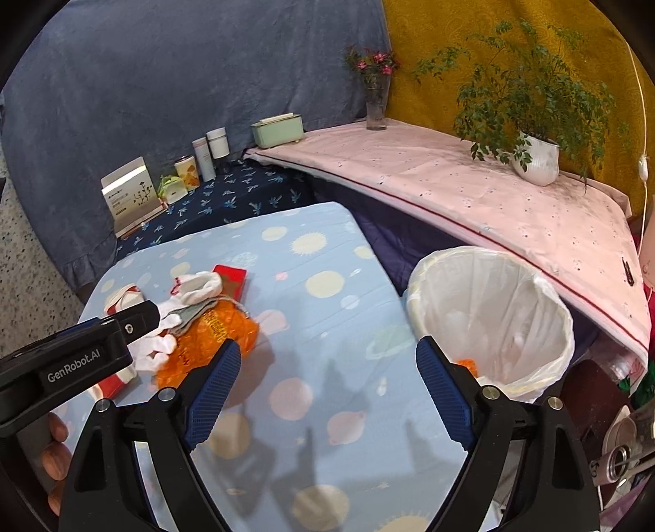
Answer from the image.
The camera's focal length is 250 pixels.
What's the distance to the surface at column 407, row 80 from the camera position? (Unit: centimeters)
87.8

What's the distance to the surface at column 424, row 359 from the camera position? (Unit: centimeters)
10.2

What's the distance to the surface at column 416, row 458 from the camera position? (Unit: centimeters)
18.0

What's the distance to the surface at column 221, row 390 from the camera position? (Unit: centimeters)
8.7

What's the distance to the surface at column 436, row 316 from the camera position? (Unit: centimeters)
42.7

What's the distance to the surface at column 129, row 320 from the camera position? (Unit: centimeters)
10.7

